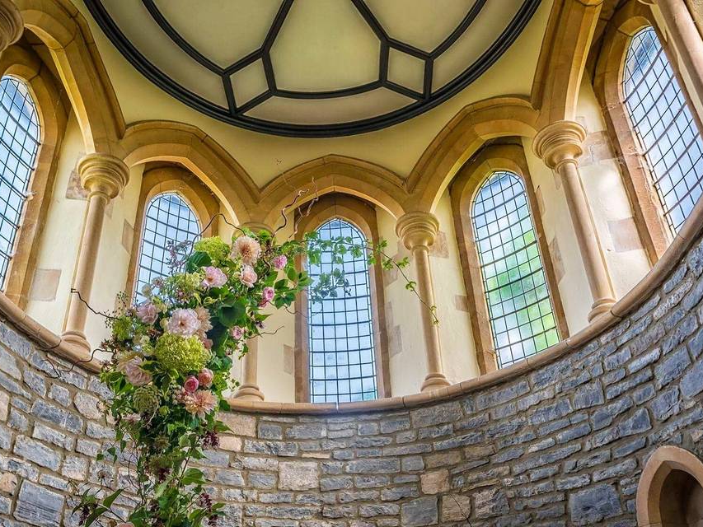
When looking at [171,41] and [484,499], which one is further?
[171,41]

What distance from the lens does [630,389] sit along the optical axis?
6107mm

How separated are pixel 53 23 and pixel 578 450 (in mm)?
6715

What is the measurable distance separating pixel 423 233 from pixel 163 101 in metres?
3.65

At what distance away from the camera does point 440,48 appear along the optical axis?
9.03 m

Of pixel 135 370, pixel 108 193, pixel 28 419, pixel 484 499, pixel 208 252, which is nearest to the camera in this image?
pixel 135 370

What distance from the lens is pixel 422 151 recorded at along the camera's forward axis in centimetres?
969

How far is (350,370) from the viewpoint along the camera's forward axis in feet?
30.9

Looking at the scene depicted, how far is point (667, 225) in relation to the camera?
781 centimetres

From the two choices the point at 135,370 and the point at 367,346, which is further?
the point at 367,346

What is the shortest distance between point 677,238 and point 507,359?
3.45 metres

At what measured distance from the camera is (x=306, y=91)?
31.7ft

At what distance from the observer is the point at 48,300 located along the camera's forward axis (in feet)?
25.5

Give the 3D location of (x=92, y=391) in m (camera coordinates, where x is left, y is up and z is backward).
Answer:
(2.33, -1.16, -6.62)

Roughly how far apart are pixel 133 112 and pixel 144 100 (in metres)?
0.25

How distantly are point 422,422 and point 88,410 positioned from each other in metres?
3.33

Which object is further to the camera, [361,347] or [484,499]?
[361,347]

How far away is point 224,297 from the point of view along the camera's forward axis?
108 inches

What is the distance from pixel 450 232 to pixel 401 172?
103 centimetres

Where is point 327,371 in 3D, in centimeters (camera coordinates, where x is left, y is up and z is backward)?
(31, -139, -943)

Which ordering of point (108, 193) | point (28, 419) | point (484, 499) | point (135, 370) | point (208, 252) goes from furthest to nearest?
point (108, 193), point (484, 499), point (28, 419), point (208, 252), point (135, 370)

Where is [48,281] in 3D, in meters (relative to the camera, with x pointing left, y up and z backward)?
(3.29, -0.19, -7.94)

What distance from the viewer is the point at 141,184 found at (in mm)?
9651
